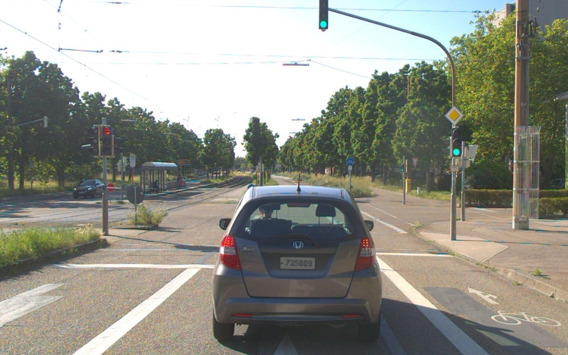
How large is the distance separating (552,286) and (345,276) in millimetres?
5153

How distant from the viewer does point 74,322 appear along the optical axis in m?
7.23

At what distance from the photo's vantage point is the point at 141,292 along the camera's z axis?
30.1ft

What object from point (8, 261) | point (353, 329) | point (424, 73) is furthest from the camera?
point (424, 73)

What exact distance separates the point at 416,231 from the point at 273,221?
15.1 metres

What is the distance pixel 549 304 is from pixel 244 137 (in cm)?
4920

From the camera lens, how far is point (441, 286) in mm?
9948

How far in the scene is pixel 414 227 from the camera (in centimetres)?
2340

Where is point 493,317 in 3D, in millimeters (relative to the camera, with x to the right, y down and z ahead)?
(2534, 1612, 7627)

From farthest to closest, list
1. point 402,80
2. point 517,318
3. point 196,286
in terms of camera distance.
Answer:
point 402,80
point 196,286
point 517,318

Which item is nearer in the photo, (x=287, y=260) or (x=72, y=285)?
(x=287, y=260)

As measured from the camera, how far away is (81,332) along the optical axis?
6.82 metres

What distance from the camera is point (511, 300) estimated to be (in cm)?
892

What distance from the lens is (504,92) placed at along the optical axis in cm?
5403

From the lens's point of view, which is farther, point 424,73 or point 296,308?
point 424,73

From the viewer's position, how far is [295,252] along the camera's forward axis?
5.91m

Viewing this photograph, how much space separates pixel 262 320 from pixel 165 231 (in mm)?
15553

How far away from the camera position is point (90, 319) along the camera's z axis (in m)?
7.41

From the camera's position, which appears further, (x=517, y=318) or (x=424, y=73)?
(x=424, y=73)

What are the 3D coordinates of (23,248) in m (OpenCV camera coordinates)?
(-4.83, 1.26, 12.17)

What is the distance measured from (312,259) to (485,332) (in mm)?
2311

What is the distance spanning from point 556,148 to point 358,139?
2611 centimetres

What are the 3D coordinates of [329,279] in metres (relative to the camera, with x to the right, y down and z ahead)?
(0.42, 0.89, 5.86)
